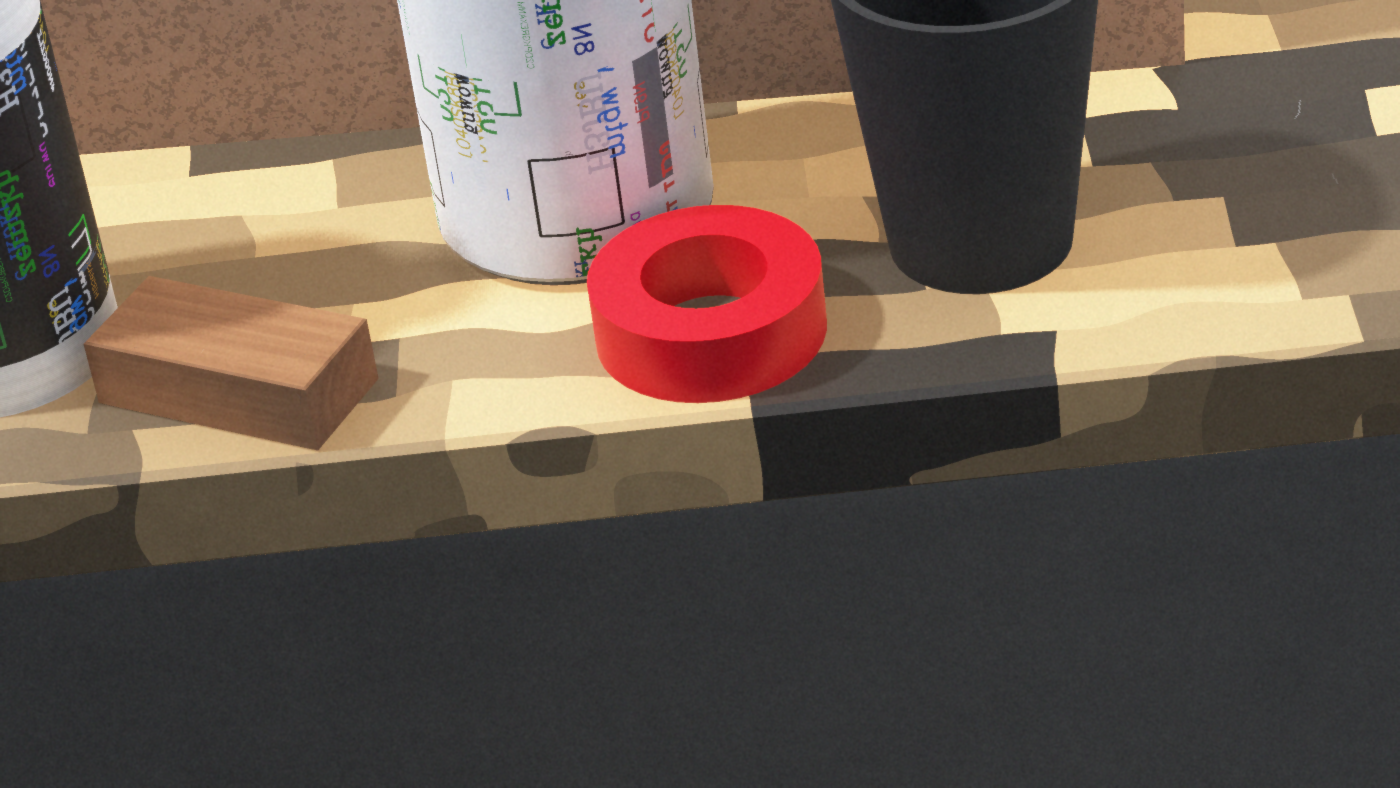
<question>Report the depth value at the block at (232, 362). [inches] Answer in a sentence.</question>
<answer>Looking through the camera, the block at (232, 362) is about 32.8 in away.</answer>
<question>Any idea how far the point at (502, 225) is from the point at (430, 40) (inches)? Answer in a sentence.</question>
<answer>distance from the point at (502, 225) to the point at (430, 40) is roughly 2.1 in</answer>
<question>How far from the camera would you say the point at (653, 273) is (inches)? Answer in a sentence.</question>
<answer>The depth of the point at (653, 273) is 33.7 in.</answer>
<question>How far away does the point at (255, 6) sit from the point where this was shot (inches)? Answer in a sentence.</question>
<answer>The point at (255, 6) is at a depth of 36.4 in.</answer>
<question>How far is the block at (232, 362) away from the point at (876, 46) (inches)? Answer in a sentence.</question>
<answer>Going straight from the block at (232, 362) to the point at (876, 46) covers 6.9 in.</answer>
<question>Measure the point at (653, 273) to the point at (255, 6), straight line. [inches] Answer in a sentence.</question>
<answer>The direct distance between the point at (653, 273) and the point at (255, 6) works out to 5.9 in.</answer>
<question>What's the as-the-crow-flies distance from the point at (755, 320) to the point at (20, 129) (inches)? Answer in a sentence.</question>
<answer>Taking depth into account, the point at (755, 320) and the point at (20, 129) are 7.2 in apart.</answer>
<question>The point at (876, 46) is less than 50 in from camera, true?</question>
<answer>Yes</answer>
